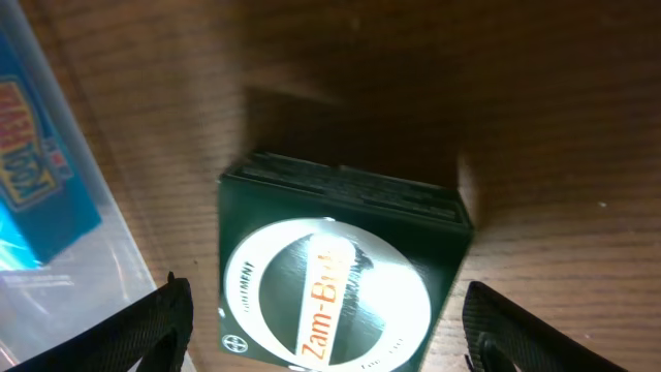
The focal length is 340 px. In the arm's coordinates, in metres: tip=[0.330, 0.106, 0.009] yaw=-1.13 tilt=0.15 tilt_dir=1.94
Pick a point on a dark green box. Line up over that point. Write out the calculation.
Dark green box: at (345, 238)
Going straight down, the gripper lands at: (326, 307)
Offset right in the picture ≈ 0.005 m
Offset up in the picture ≈ 0.027 m
Picture right, in the arm's axes = (cos(yaw), sin(yaw)) = (cos(-1.13), sin(-1.13)) = (0.427, -0.904)
Picture up, in the arm's axes = (-sin(yaw), cos(yaw)) = (0.904, 0.427)
Move = offset right · picture right + offset up · picture up = 0.005 · (0.427, -0.904) + 0.027 · (0.904, 0.427) = (0.027, 0.007) m
Target = tip + move = (0.330, 0.106) + (0.027, 0.007) = (0.357, 0.113) m
Distance to move = √(0.027² + 0.007²) = 0.028 m
Lined up before moving (within 0.02 m)? 0.028 ≥ 0.02, so no
